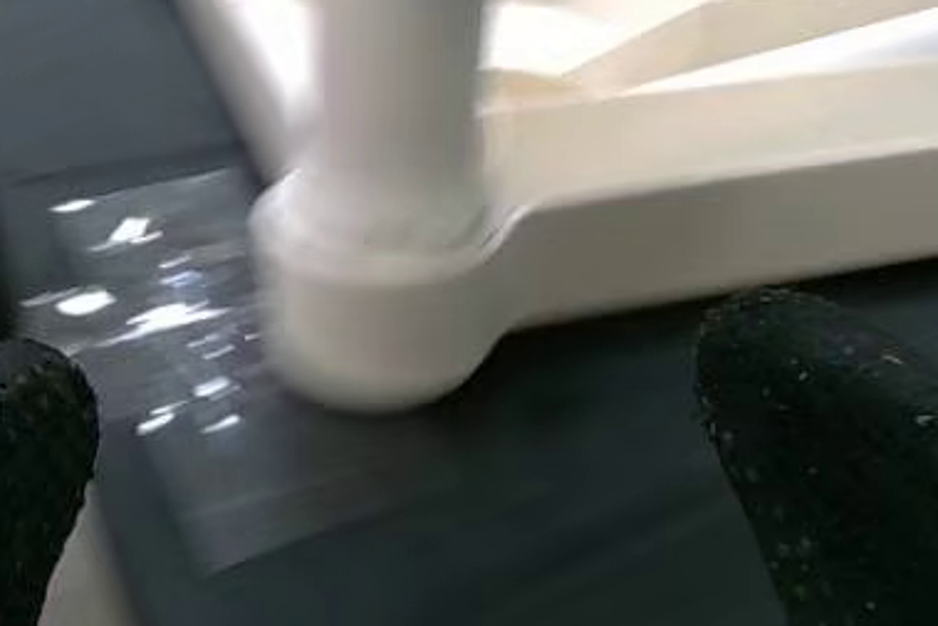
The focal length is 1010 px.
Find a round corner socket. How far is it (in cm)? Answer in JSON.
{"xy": [370, 332], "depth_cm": 22.0}
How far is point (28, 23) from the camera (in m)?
0.44
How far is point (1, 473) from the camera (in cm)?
7.9
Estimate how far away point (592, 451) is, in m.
0.21
